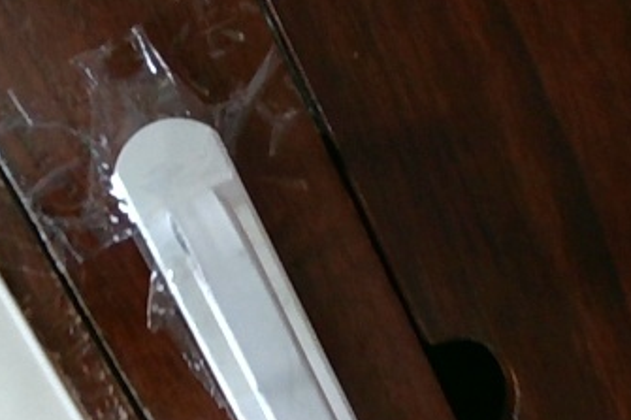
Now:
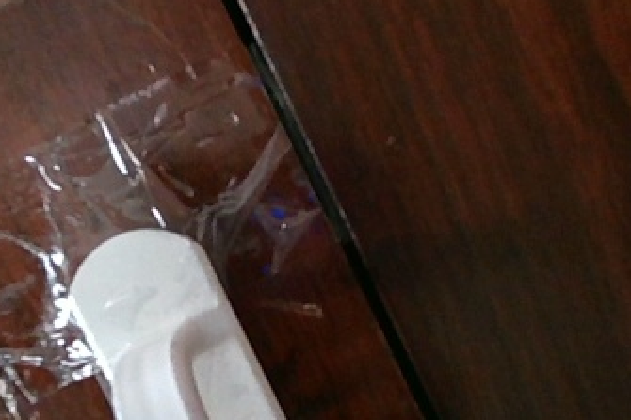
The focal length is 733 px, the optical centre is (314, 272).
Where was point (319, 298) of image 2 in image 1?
[304, 175]
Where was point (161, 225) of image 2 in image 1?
[186, 115]
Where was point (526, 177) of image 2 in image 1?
[451, 85]
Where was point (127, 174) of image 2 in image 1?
[158, 76]
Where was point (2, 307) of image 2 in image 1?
[54, 183]
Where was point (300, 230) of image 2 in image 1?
[290, 122]
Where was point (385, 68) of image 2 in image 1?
[350, 1]
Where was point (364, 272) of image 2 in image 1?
[337, 156]
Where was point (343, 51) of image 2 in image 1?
out of view
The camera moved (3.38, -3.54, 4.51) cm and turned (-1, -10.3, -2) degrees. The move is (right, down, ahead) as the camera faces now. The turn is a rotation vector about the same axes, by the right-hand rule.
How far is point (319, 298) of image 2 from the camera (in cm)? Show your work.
Match in image 1: (304, 175)
Lens distortion: small
Corrected for the turn = (304, 175) rotated by (1, 10.3, 2) degrees = (441, 162)
Shift in y = 162 - 298 = -136 px
Pixels from centre = 162 - 272 = -110 px
Depth = (focal length · move down - pixels from centre · move ahead) / shift = (733 · (-3.54) - (-110) · 4.51) / (-136) = (-2594.82 - (-496.1)) / (-136) = -2098.72 / (-136) = 15.4 cm
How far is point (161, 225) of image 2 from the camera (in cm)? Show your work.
Match in image 1: (186, 115)
Lens distortion: small
Corrected for the turn = (186, 115) rotated by (1, 10.3, 2) degrees = (324, 102)
Shift in x = 324 - 161 = 163 px
Pixels from centre = 324 - 314 = 10 px
Depth = (focal length · move right - pixels from centre · move ahead) / shift = (733 · 3.38 - 10 · 4.51) / 163 = (2477.54 - 45.1) / 163 = 2432.44 / 163 = 14.9 cm
